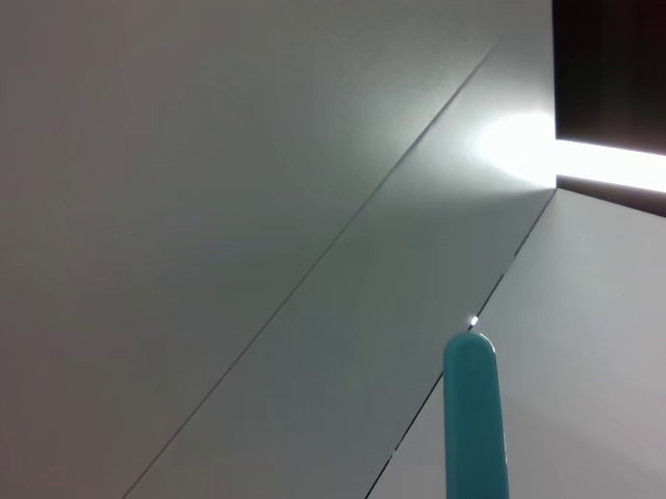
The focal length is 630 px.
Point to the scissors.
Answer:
(474, 416)

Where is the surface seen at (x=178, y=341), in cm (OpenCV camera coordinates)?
(-11.9, 7.2, 51.3)

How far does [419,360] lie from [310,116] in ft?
1.502

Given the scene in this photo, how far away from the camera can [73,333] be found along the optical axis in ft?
1.420

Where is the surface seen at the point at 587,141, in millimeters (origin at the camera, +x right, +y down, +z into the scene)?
(1145, -483, 2801)

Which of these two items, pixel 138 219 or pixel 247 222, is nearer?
pixel 138 219

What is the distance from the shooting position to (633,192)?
280.3 cm

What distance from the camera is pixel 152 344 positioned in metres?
0.492

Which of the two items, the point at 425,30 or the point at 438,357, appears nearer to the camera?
the point at 425,30

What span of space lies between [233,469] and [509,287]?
2.024ft

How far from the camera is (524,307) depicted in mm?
1034

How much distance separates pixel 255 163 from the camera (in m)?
0.528

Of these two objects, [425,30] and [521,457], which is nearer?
[425,30]

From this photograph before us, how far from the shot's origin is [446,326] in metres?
0.948

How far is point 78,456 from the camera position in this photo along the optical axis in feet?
1.523

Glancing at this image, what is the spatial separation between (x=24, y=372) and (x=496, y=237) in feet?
2.527

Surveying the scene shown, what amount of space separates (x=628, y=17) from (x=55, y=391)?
2415 millimetres

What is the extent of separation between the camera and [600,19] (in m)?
2.351
